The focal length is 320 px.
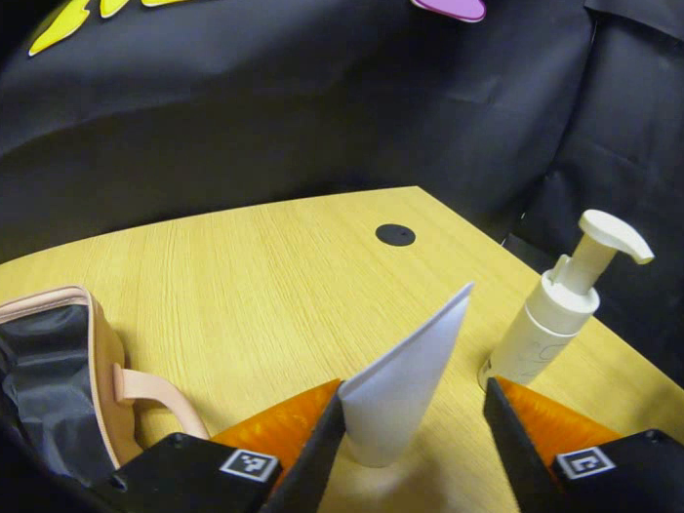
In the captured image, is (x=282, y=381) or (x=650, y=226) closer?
(x=282, y=381)

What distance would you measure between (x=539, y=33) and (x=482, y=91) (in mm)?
196

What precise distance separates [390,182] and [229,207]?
0.262 metres

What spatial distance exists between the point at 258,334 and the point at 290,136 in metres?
0.275

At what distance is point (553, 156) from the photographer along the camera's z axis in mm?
550

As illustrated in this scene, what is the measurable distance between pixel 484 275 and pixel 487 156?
1.025ft

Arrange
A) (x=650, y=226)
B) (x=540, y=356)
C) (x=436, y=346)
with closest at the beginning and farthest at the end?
(x=436, y=346) < (x=540, y=356) < (x=650, y=226)

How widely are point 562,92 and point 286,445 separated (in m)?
0.770

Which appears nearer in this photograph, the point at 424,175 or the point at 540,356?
the point at 540,356

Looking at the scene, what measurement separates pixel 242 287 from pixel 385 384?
0.230 metres

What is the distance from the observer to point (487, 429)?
0.184m

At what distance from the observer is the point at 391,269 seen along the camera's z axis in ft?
1.129

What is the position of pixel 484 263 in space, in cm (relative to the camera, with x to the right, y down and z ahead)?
(18.2, 1.1, 36.6)

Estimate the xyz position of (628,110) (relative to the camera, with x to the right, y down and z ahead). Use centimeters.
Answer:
(54.4, -34.9, 34.9)

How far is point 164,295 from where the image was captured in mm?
282

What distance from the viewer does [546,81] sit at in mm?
425

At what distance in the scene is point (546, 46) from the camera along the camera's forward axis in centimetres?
35.7

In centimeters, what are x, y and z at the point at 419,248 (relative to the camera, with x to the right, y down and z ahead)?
(9.7, -1.2, 38.4)

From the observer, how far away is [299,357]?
0.241 meters

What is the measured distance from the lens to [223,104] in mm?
308

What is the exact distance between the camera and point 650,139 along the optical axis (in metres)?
0.375

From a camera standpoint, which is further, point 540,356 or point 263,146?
point 263,146

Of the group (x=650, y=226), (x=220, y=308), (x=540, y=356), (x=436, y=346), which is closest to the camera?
(x=436, y=346)
